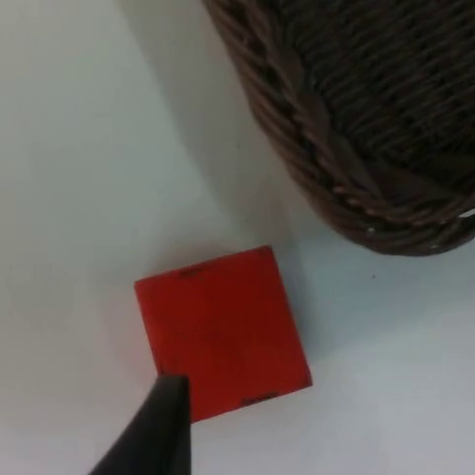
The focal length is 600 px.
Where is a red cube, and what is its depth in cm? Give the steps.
Pixel: (217, 316)
Edges: (201, 264), (244, 405)
Span in pixels = sqrt((244 - 201)**2 + (405 - 264)**2) = 147 px
Physical span ~ 4.9 cm
Distance = focal length * physical span / span in pixels = 600 * 4.9 / 147 = 20.0 cm
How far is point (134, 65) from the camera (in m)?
0.264
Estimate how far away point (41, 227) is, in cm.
25.1
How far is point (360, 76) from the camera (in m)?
0.253
